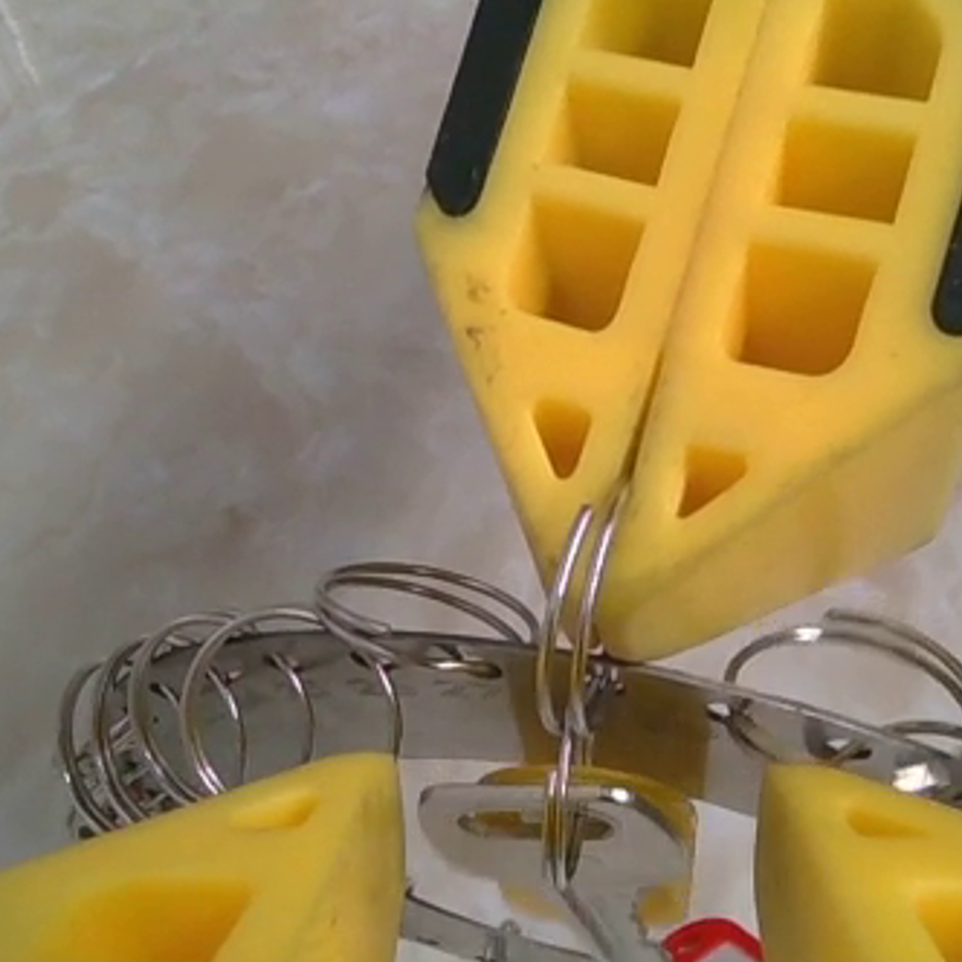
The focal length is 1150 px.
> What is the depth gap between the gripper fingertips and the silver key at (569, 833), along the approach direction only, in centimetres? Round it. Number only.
1
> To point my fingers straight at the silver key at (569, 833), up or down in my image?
down
